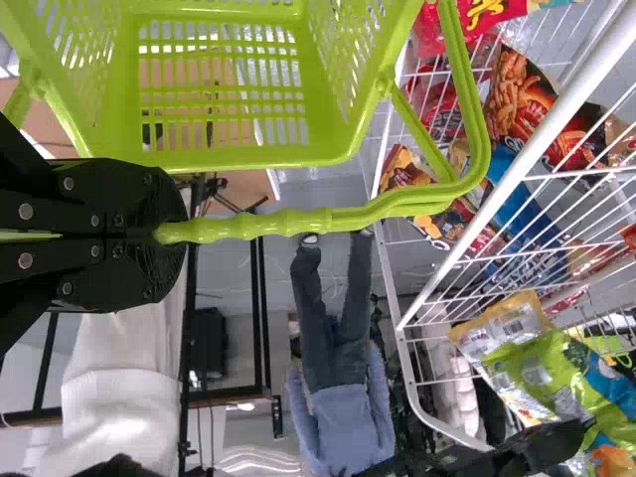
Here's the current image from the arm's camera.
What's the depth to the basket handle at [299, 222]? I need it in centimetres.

18.1 centimeters

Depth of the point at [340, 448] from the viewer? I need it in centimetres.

168.9 centimeters

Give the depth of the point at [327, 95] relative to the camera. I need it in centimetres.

36.5 centimeters

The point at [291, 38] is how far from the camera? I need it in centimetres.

40.7 centimeters

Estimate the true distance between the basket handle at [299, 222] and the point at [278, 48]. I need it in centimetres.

29.7 centimeters

